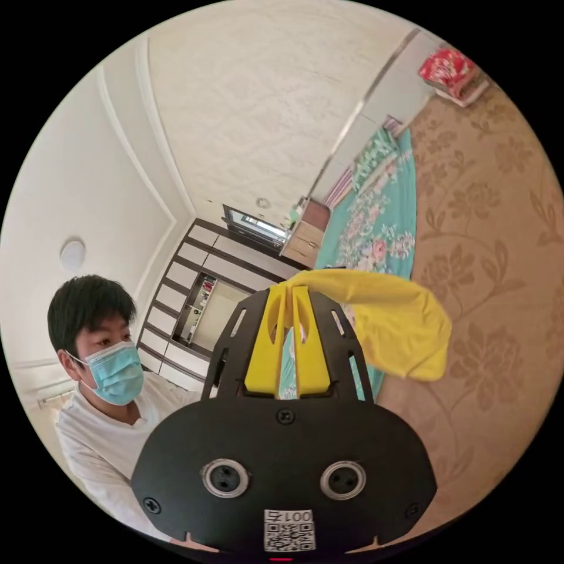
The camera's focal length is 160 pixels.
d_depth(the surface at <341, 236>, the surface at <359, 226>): 0.3 meters
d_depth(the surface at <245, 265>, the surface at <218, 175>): 1.9 meters
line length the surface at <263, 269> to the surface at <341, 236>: 3.1 meters
